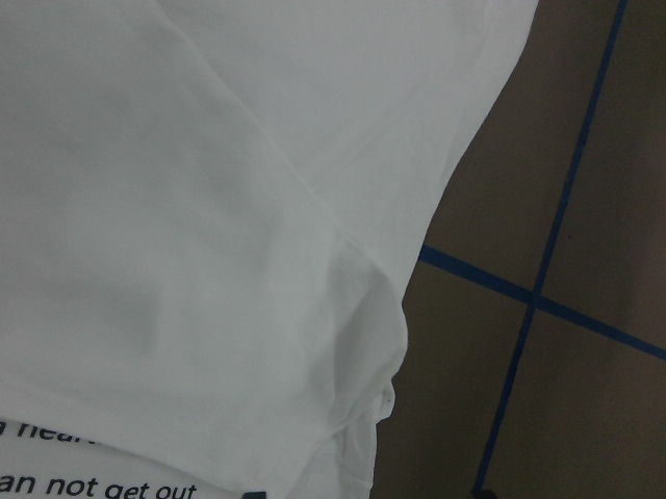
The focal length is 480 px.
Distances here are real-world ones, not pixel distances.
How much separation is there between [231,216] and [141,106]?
58 millimetres

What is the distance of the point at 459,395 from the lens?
1.077 feet

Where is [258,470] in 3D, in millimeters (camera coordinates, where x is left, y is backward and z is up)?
(37, -242, -109)

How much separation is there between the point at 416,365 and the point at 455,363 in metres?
0.035

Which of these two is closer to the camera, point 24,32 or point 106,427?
point 24,32

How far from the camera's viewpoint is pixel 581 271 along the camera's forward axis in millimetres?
395

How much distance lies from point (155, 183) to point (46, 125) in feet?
0.140

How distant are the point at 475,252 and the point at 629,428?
31.6 centimetres

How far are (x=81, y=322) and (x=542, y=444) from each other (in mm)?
364

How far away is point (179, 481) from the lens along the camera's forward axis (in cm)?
22.0

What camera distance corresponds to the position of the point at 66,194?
180 mm

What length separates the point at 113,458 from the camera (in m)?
0.202

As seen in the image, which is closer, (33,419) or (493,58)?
(33,419)

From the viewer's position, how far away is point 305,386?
249 millimetres

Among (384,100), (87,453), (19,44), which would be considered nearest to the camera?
(19,44)

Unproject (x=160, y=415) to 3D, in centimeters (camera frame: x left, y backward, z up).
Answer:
(7.5, -21.0, -7.1)

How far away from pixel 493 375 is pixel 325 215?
0.190 metres

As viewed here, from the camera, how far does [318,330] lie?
0.816 feet

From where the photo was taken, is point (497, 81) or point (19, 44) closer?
point (19, 44)

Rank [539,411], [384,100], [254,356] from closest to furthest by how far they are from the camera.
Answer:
[254,356] → [384,100] → [539,411]

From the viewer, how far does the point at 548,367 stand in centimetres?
38.6

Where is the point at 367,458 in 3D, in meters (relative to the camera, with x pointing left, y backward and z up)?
(-0.019, -0.271, -0.116)

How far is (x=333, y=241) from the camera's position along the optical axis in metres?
0.248
